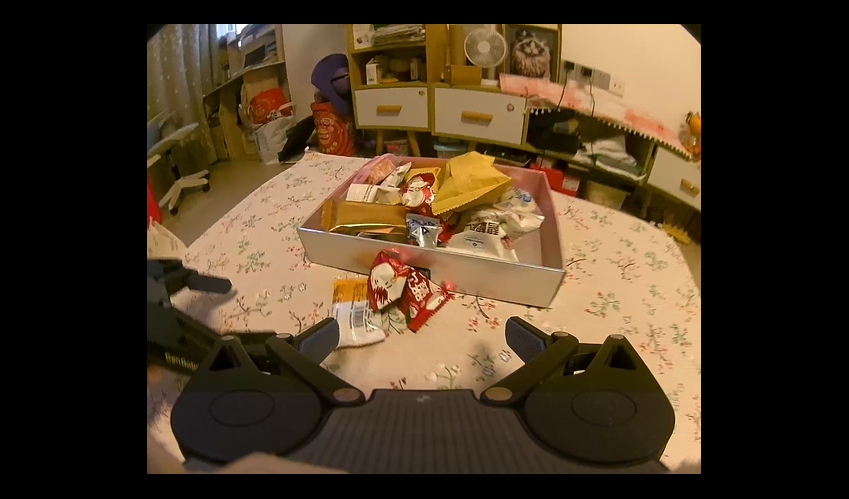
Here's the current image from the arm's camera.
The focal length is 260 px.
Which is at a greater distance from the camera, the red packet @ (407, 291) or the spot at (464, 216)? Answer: the spot at (464, 216)
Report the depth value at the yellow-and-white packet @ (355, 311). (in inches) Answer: 8.1 inches
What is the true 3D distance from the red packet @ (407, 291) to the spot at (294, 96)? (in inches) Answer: 75.2 inches
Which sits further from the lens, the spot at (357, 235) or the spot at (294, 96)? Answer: the spot at (294, 96)
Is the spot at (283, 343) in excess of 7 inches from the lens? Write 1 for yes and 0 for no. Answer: 0
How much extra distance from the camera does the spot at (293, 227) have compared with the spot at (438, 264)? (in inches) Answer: 4.4 inches
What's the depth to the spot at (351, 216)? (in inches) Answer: 9.4 inches
